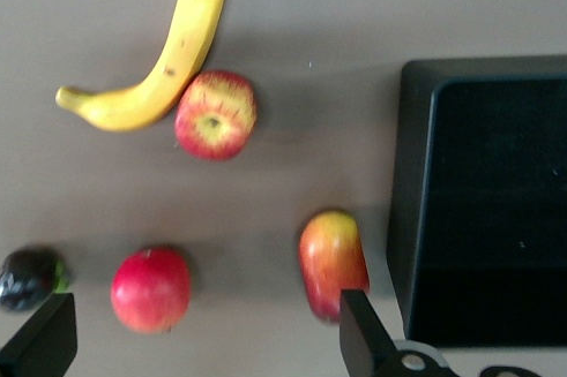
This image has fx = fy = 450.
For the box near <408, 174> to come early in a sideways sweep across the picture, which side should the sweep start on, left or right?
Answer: right
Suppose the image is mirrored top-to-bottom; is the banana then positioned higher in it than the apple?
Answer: no
